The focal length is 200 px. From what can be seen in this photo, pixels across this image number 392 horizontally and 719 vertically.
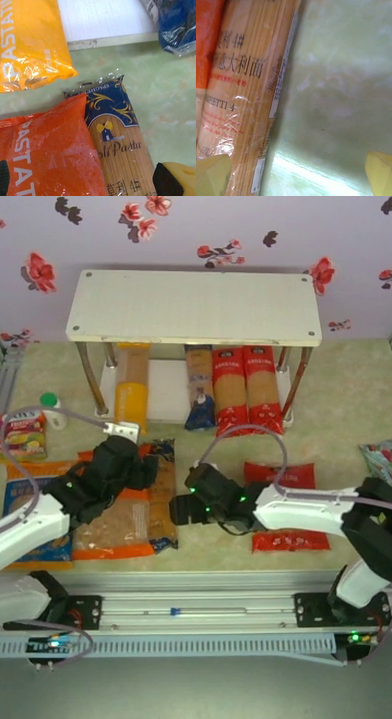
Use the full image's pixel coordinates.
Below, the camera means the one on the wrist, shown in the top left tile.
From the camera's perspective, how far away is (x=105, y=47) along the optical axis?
313 millimetres

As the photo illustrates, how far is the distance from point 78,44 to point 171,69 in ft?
0.491

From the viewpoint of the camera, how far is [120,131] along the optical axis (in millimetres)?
220

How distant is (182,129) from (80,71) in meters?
0.157

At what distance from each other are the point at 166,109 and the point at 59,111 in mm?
145

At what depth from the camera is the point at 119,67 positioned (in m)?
0.299

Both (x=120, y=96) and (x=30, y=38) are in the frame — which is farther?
(x=120, y=96)

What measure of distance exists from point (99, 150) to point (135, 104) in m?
0.090

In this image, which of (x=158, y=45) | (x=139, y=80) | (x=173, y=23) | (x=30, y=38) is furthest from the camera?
(x=158, y=45)

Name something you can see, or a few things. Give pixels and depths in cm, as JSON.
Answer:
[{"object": "dark blue spaghetti pack", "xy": [120, 143], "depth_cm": 21.5}, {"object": "orange bag", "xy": [50, 162], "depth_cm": 17.5}]

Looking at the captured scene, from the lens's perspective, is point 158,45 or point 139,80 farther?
point 158,45

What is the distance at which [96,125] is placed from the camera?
225 millimetres

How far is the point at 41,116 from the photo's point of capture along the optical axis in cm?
21.6

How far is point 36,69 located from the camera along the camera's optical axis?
0.603 ft

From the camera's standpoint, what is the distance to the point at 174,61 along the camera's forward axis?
12.24 inches

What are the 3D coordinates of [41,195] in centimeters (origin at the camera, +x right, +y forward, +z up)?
(-4.8, 16.4, -8.3)

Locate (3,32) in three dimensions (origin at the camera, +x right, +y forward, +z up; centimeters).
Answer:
(-9.5, 19.1, 6.6)

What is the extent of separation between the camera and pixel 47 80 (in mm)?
191
